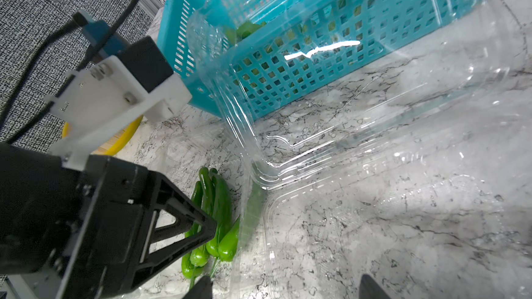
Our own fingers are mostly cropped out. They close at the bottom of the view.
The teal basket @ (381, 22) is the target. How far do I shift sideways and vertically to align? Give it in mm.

Right: 88 mm, then up: 119 mm

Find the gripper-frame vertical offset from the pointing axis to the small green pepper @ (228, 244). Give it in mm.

Down: 60 mm

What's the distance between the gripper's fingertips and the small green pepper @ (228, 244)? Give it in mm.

~119 mm

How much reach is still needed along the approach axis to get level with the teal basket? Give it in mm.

~166 mm

